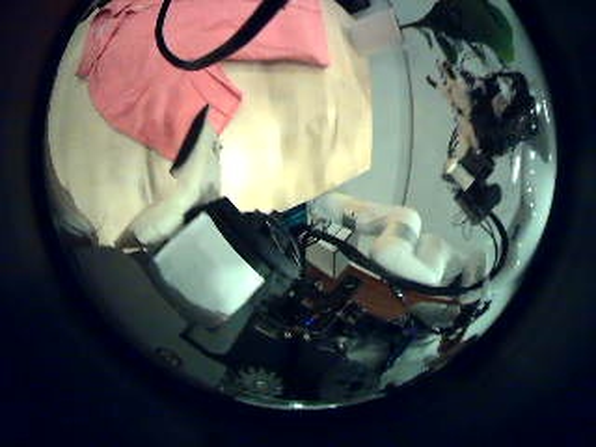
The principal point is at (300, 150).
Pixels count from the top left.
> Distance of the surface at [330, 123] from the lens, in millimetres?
Around 414 millimetres.
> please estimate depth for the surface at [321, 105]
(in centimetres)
I'd say 38.0 centimetres.
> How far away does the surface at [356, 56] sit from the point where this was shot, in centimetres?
51.6 centimetres from the camera.
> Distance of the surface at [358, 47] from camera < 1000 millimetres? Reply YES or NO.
YES
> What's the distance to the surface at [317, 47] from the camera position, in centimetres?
It's roughly 34.8 centimetres from the lens.
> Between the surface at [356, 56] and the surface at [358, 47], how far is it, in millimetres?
My estimate is 44 millimetres.
